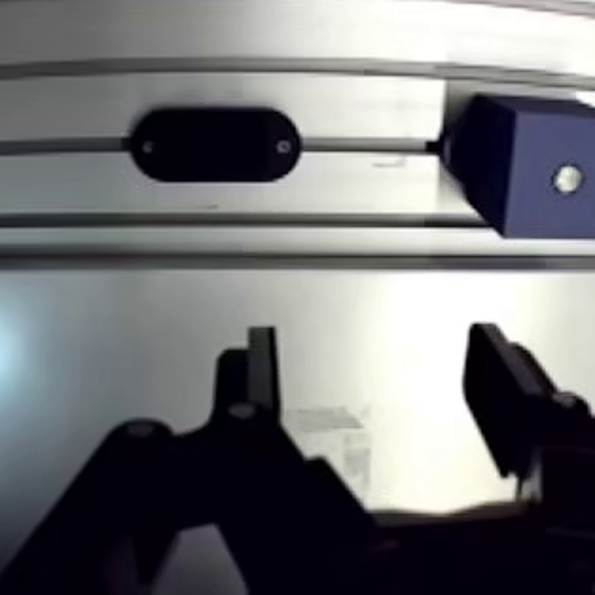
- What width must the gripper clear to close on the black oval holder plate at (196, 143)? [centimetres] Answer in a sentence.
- For the black oval holder plate at (196, 143), the width is 4.4 centimetres.
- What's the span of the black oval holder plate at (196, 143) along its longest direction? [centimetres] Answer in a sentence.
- The actual length of the black oval holder plate at (196, 143) is close to 10.4 centimetres.
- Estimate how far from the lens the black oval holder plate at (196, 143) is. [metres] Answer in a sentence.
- The estimated depth of the black oval holder plate at (196, 143) from the camera is 0.434 metres.
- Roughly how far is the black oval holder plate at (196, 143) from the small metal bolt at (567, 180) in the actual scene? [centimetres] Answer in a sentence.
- The estimated distance from the small metal bolt at (567, 180) to the black oval holder plate at (196, 143) is 22.2 centimetres.
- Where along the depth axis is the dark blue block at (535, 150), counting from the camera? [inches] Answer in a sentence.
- The camera sees the dark blue block at (535, 150) at a depth of 15.0 inches.
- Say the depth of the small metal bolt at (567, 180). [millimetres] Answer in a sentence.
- Measured from the camera, the small metal bolt at (567, 180) is 389 millimetres away.
